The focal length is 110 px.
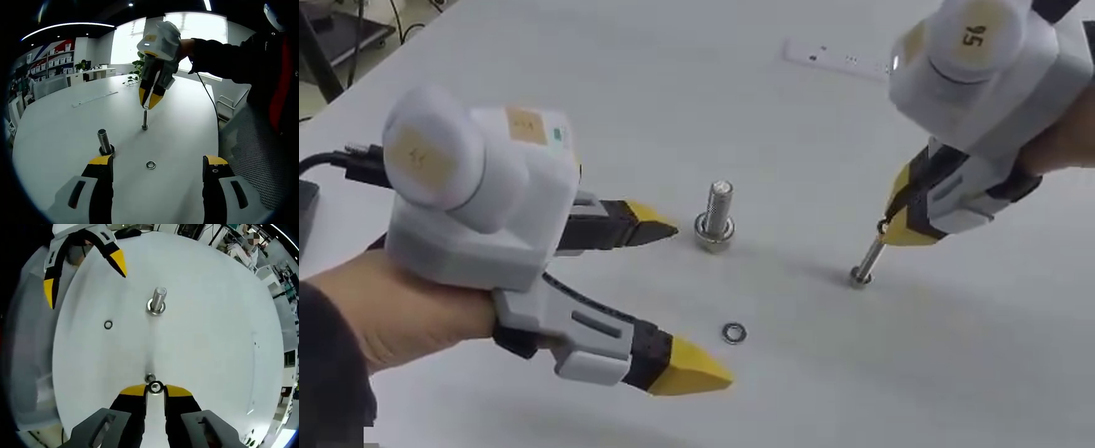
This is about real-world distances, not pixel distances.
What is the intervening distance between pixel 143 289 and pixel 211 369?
0.755ft

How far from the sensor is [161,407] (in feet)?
0.573

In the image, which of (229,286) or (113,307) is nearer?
(113,307)

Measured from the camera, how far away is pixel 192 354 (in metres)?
0.203

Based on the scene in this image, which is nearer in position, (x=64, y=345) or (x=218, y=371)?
(x=64, y=345)

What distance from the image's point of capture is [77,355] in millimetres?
180

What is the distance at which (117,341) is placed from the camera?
19.4 cm

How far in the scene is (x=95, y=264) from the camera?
0.232 metres

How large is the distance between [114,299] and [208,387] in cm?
27.9

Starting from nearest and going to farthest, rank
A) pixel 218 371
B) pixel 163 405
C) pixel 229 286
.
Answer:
pixel 163 405 → pixel 218 371 → pixel 229 286

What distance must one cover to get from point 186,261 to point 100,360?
357mm

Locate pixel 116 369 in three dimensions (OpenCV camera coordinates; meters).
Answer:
(-0.061, 0.061, 0.183)

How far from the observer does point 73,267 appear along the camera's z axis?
0.699 feet

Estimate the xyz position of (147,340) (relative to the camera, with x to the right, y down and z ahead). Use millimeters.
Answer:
(-2, 8, 201)

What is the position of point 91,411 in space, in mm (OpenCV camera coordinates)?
(-121, 154, 157)

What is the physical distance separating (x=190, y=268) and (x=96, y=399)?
1.331ft

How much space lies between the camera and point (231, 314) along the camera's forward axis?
9.46 inches

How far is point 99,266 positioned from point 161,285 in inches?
7.21

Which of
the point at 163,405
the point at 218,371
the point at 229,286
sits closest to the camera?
the point at 163,405

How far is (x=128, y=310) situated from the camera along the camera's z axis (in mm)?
210

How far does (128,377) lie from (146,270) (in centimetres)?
24.7

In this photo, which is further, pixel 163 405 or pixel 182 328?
pixel 182 328

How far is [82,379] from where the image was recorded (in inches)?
6.74
